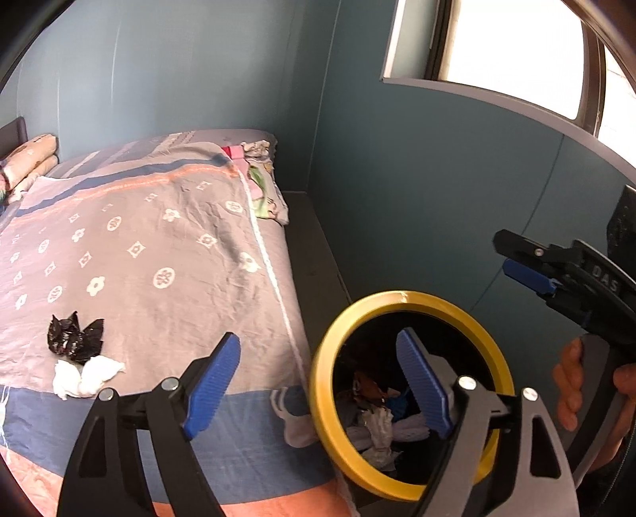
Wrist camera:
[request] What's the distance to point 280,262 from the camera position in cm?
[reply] Approx. 46.5 centimetres
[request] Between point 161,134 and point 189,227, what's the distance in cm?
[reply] Approx. 134.3 centimetres
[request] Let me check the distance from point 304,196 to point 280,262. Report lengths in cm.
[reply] Approx. 133.9 centimetres
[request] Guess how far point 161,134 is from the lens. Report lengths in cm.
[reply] Approx. 119.3 centimetres
